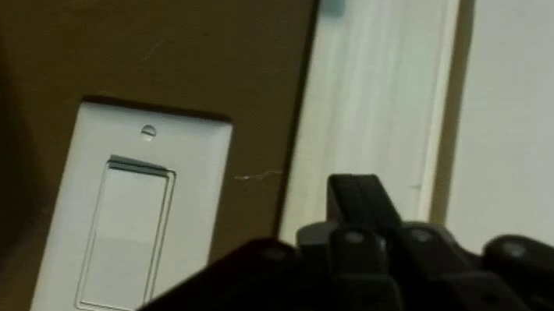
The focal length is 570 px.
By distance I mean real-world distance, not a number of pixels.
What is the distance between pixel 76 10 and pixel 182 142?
0.294 feet

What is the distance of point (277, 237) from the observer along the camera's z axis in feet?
0.841

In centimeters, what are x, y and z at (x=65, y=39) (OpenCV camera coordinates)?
(-10.6, -5.8, 28.2)

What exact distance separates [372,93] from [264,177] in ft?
0.205

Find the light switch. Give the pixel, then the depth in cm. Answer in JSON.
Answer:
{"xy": [129, 227], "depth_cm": 26.1}

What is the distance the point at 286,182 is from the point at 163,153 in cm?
6.0

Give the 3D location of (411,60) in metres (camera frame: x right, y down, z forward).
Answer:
(0.061, -0.044, 0.264)

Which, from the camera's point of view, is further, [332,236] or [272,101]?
[272,101]

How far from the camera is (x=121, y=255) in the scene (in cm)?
25.9

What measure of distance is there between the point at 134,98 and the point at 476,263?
0.193 m

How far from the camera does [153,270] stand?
0.257 metres

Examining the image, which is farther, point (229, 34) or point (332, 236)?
point (229, 34)

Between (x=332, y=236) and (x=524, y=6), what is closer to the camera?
(x=332, y=236)

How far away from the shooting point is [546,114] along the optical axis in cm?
25.9

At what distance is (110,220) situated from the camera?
263 mm

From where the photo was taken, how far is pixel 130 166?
26.7 centimetres

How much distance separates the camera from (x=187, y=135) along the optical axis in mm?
268

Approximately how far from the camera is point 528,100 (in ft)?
0.853
